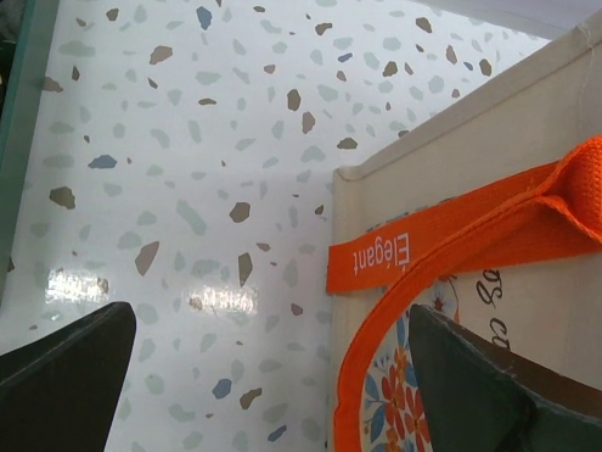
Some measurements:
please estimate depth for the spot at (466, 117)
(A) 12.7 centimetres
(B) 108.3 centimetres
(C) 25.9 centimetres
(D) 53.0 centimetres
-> (C)
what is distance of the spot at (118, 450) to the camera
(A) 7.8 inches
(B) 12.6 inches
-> (B)
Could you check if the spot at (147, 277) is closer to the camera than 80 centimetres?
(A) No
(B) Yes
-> (B)
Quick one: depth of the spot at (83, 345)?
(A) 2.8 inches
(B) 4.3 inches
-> (B)
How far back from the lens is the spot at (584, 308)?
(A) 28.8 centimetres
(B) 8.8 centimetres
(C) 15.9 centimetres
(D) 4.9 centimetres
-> (C)
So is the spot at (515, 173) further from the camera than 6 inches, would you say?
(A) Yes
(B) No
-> (A)
